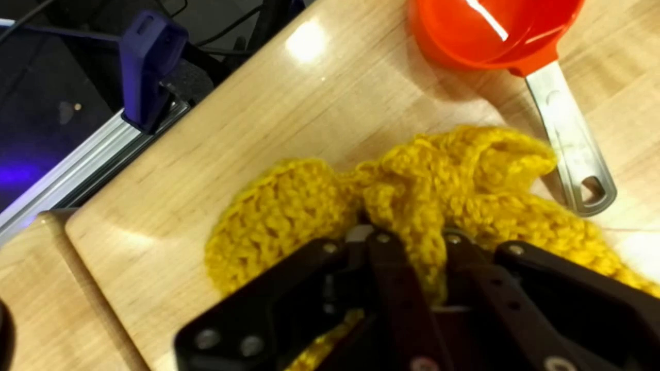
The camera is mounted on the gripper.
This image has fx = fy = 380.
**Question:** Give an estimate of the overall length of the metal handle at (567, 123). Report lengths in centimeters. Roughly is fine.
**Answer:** Approximately 7 cm.

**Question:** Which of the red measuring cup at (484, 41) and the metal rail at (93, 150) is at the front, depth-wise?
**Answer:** The red measuring cup.

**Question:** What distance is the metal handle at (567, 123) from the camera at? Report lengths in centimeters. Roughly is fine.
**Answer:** Approximately 16 cm.

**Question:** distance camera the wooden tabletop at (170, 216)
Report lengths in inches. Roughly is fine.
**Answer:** Approximately 8 in.

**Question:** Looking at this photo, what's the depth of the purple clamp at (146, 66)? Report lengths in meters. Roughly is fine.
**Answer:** Approximately 0.24 m.

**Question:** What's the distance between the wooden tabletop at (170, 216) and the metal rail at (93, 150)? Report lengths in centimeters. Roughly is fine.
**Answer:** Approximately 13 cm.

